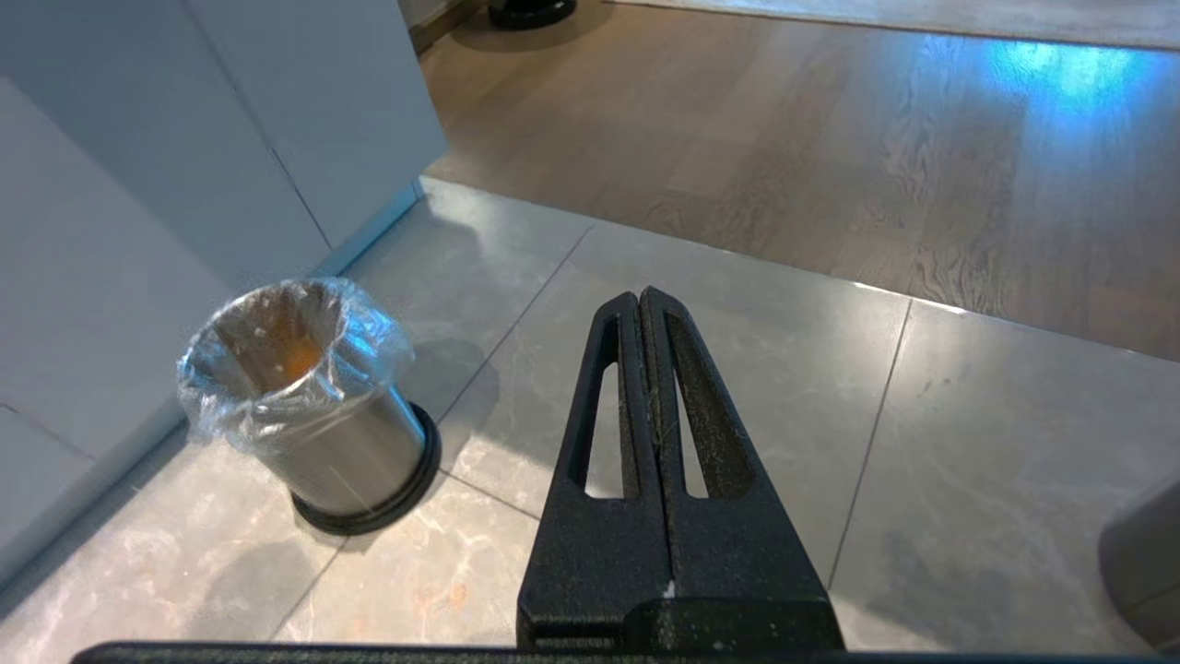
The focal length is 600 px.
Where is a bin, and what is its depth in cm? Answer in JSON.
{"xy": [309, 407], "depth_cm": 62.1}
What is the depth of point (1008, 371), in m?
0.851
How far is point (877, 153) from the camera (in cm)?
120.9
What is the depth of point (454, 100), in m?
1.548
